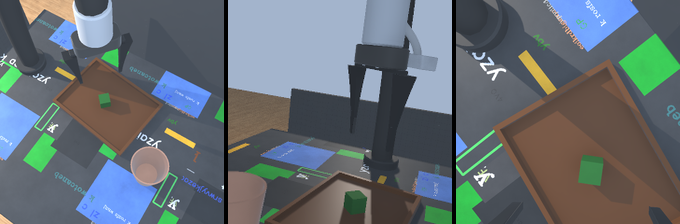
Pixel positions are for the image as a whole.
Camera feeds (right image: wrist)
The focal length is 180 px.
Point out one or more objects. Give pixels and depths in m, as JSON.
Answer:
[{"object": "cube", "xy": [590, 170], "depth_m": 0.224}, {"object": "tray", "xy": [597, 131], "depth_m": 0.250}]

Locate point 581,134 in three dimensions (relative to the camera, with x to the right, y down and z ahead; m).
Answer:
(0.021, 0.032, 0.254)

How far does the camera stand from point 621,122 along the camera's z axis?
244 mm

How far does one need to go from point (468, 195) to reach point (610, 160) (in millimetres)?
216

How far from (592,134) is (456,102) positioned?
20.5 cm

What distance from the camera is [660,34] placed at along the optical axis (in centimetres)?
81.3

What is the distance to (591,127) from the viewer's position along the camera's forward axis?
0.823 feet

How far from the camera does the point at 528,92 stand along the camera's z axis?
0.269 metres

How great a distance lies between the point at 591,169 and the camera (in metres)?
0.224

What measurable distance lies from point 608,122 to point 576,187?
0.346 feet

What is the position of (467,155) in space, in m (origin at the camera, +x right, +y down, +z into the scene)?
(-0.145, 0.065, 0.287)

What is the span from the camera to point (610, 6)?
24.5 centimetres

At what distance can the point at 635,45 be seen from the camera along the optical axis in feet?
0.788

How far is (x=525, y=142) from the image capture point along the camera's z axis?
268 mm
